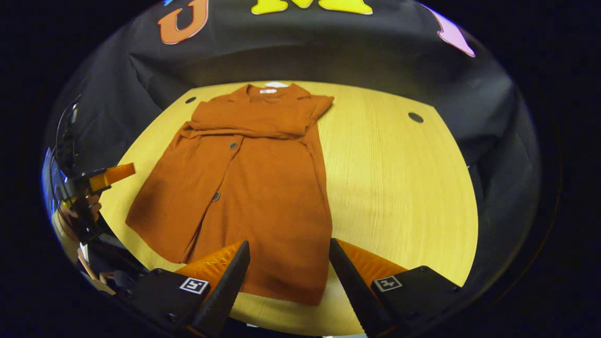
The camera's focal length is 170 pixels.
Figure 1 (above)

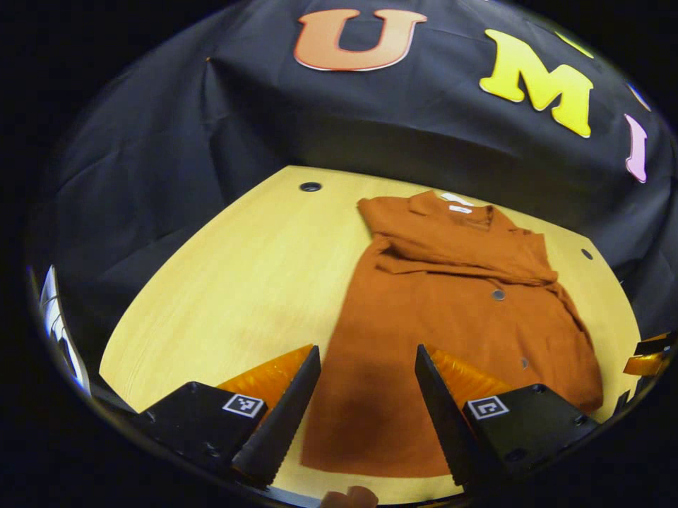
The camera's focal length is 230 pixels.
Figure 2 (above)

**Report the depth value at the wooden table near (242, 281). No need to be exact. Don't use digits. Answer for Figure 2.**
Twenty-nine centimetres.

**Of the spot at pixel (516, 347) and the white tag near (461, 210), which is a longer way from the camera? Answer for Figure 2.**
The white tag near (461, 210).

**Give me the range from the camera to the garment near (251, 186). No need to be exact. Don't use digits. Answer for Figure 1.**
Twenty-seven centimetres.

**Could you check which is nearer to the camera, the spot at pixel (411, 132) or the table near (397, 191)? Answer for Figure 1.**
The table near (397, 191).

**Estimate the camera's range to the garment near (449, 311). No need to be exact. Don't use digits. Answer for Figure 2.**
Twenty-three centimetres.

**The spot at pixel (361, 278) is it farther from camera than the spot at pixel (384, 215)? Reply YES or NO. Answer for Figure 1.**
NO.

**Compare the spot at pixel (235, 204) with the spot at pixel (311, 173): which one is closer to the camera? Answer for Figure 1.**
The spot at pixel (235, 204).

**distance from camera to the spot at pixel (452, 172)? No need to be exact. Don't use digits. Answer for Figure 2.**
Forty-nine centimetres.

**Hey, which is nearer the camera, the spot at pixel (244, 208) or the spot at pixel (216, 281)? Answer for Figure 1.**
The spot at pixel (216, 281).

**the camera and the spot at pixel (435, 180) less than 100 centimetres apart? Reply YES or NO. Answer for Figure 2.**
YES.

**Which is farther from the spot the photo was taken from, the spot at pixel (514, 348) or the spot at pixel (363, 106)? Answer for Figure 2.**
The spot at pixel (363, 106).

